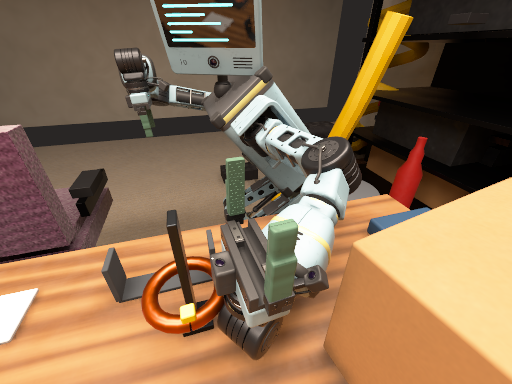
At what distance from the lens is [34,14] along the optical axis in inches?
133.87

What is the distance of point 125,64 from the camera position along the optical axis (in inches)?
27.55

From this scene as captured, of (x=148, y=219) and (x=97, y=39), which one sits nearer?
(x=148, y=219)

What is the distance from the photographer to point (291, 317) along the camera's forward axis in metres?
0.41

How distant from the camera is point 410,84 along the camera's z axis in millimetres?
2657

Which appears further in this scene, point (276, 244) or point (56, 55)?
point (56, 55)

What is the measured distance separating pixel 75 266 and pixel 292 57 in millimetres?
5168

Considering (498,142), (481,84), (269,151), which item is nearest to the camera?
(269,151)

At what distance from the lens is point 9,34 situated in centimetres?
342.8

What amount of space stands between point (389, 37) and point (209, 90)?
390.6 centimetres

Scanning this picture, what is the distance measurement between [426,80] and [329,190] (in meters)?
2.92

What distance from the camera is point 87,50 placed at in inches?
148.03

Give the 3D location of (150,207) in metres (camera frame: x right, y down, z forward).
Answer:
(-0.894, 0.131, 2.012)

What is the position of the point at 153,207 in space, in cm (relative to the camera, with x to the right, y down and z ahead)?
(-86.9, 13.1, 201.2)

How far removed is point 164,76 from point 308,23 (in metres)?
2.86

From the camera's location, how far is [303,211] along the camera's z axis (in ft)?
1.20

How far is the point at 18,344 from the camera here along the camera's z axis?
37.2 centimetres

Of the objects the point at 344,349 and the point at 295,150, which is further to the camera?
the point at 295,150

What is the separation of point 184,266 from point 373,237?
23.6cm

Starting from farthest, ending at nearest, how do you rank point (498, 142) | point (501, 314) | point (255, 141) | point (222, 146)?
point (222, 146)
point (498, 142)
point (255, 141)
point (501, 314)

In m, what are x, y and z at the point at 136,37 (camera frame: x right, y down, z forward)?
(-1.940, -2.508, 3.853)

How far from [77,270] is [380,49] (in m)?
1.53

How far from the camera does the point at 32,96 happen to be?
12.623 feet
